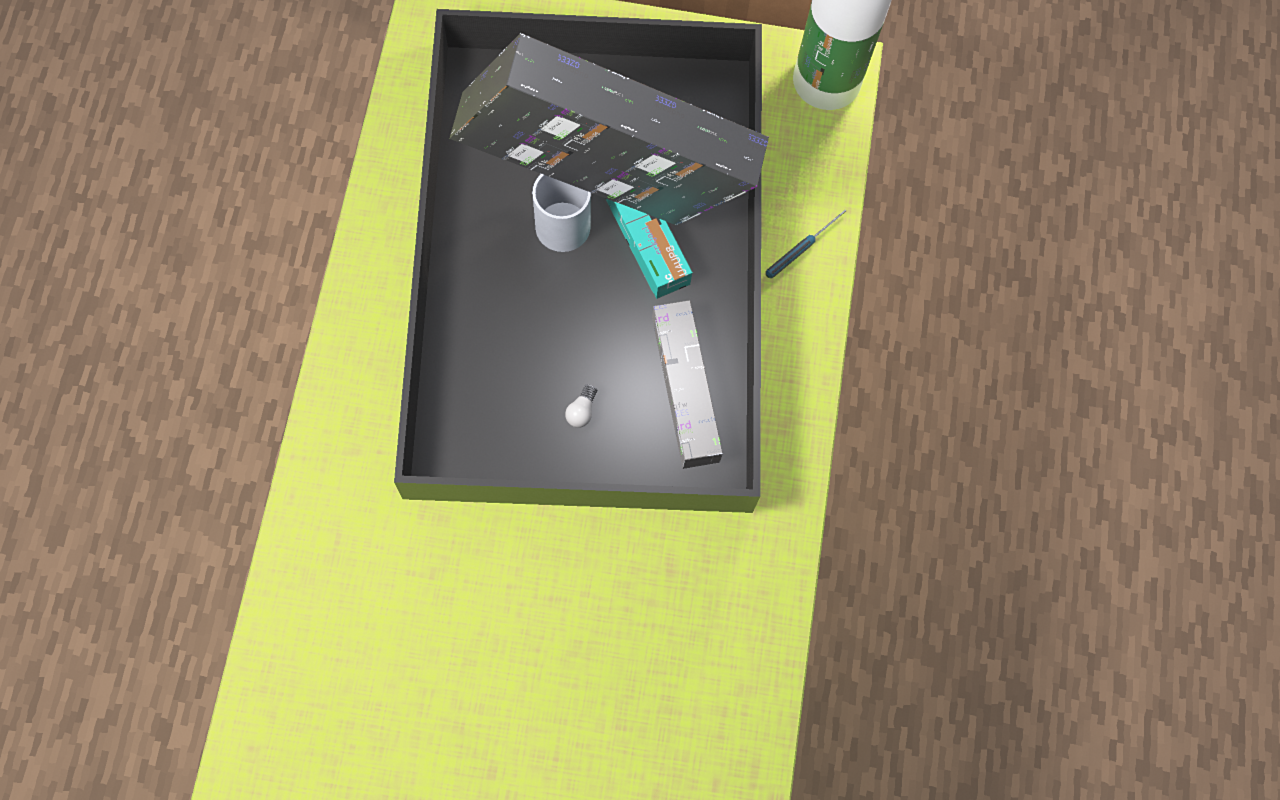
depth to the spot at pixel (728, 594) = 5.1 feet
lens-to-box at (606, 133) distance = 4.7 feet
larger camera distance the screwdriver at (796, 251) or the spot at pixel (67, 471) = The spot at pixel (67, 471)
